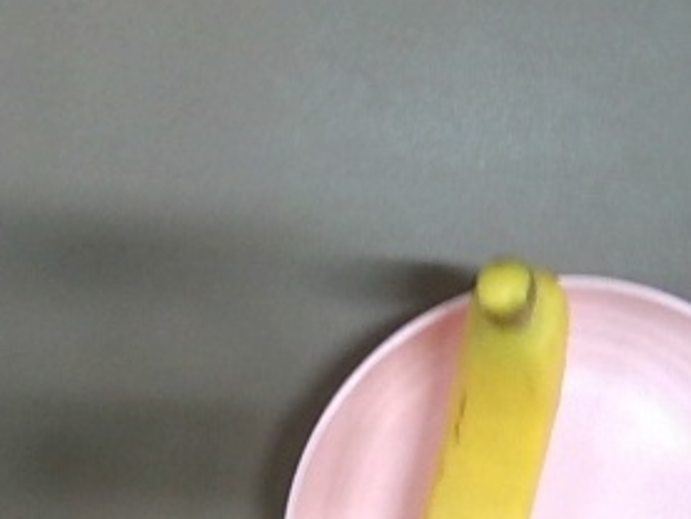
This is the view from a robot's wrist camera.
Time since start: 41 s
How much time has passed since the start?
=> 41 seconds have passed since the start.
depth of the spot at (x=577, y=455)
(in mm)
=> 355 mm
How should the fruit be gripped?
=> Gently, to avoid bruising it.
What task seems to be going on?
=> It looks like a banana is being picked up from or placed on a pink dish.
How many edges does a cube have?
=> A cube has 12 edges.
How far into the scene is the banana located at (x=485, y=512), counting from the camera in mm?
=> 310 mm
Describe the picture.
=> A yellow banana rests on a round pink dish on a plain grey surface, with soft shadows to the left.
